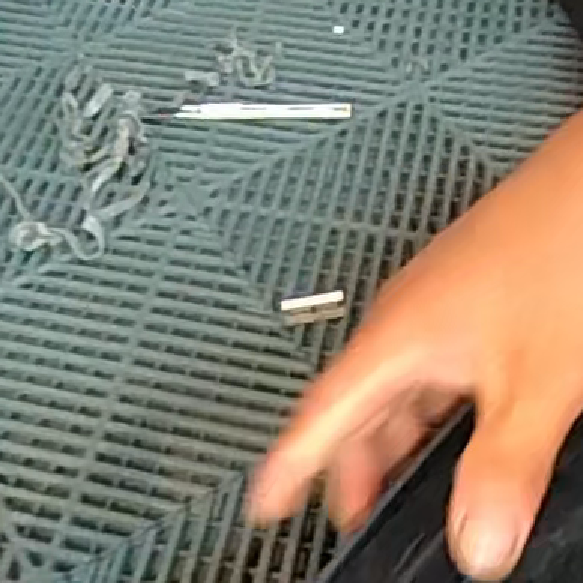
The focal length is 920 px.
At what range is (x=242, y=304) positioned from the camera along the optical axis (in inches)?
23.71

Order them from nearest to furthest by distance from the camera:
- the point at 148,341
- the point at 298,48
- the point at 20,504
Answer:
the point at 20,504 → the point at 148,341 → the point at 298,48

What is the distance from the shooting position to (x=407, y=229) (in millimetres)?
634

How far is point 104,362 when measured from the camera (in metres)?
0.578

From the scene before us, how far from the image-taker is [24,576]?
0.508 metres

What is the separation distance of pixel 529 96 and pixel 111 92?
0.320 meters

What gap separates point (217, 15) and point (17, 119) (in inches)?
7.39

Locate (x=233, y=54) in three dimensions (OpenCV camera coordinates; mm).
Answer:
(-46, -188, 718)

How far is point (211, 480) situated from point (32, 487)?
10.4 centimetres

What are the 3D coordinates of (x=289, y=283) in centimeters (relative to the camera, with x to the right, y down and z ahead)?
(-0.2, -0.6, 61.4)

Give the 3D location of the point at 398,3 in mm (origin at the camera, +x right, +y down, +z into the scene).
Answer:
(90, -244, 769)

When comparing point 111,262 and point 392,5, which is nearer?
point 111,262

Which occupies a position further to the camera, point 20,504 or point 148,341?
point 148,341

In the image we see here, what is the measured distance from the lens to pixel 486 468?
0.899ft

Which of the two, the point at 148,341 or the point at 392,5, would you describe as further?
the point at 392,5

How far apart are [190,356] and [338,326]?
9.7cm

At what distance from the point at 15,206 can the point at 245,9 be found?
0.263 metres

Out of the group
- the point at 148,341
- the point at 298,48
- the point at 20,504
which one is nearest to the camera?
the point at 20,504

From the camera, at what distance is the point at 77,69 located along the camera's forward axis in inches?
28.45

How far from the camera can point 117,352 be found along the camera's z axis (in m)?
0.582

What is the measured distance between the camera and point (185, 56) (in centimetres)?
72.7

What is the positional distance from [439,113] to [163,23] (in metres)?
0.245

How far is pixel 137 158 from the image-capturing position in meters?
0.661
